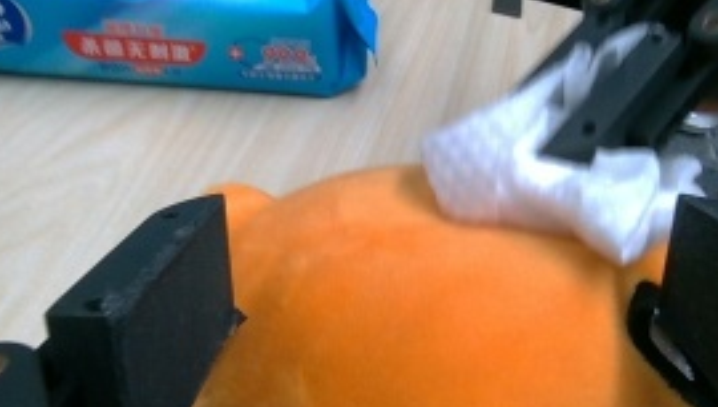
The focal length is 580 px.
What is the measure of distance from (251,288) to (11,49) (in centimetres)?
22.5

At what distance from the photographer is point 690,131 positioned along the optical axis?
1470mm

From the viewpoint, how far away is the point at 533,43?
36.7 cm

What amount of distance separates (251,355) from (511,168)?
5.9cm

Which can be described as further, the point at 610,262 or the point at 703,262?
the point at 610,262

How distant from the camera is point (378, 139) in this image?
0.277 m

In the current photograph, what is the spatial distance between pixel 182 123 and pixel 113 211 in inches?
2.31

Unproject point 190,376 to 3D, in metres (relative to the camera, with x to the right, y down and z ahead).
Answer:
(-0.023, 0.024, 0.081)

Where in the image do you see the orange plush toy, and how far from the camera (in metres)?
[432, 360], 0.099 metres

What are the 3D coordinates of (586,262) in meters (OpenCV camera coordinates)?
(0.043, 0.011, 0.108)

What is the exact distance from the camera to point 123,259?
2.95 inches

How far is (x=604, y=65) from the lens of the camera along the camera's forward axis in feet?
0.373

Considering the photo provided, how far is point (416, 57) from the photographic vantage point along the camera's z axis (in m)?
0.337

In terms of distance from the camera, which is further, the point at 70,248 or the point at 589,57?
the point at 70,248

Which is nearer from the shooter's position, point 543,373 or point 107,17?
point 543,373

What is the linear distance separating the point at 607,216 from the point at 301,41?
0.196m

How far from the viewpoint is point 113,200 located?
23.1 cm

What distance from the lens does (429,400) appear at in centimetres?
9.6
